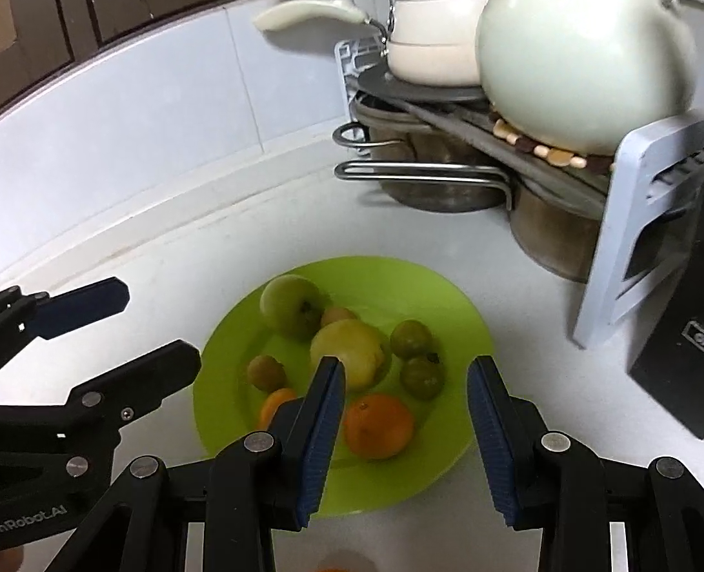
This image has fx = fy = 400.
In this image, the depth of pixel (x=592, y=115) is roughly 0.17 metres.
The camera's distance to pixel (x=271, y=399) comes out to 0.25 metres.
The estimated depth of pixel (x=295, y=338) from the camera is 0.30 metres.
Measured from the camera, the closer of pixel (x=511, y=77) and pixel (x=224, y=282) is pixel (x=511, y=77).
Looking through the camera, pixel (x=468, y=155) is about 0.35 metres away.
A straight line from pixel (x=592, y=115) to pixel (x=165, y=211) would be 0.48 metres long.
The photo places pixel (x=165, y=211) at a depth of 0.48 metres.
